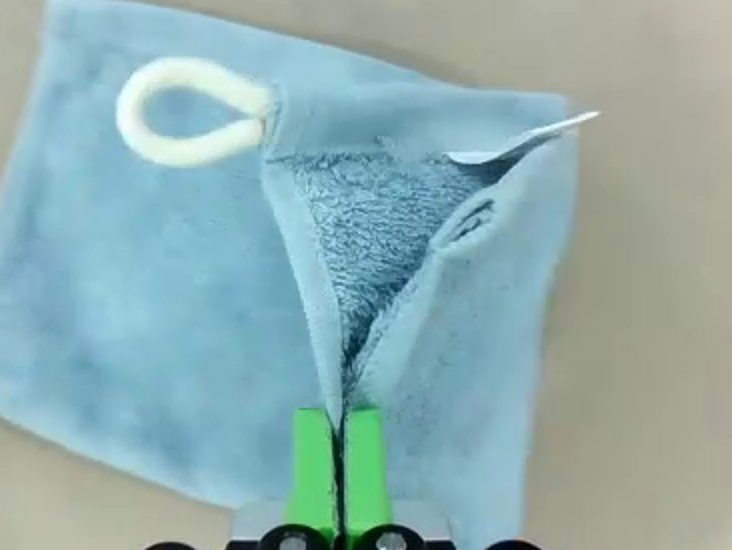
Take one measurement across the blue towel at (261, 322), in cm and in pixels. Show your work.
Actual size ~ 18.0 cm
Opposite edges: (220, 503), (324, 47)
Apparent size = sqrt((324 - 220)**2 + (503 - 47)**2) = 468 px
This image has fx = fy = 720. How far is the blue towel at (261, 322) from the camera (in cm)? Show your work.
Distance = focal length * actual size / apparent size = 720 * 18.0 / 468 = 27.7 cm
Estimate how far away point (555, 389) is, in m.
0.26
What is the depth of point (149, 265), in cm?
26.9
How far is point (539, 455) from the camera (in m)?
0.26
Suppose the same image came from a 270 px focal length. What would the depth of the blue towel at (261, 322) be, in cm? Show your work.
Distance = focal length * actual size / apparent size = 270 * 18.0 / 468 = 10.4 cm
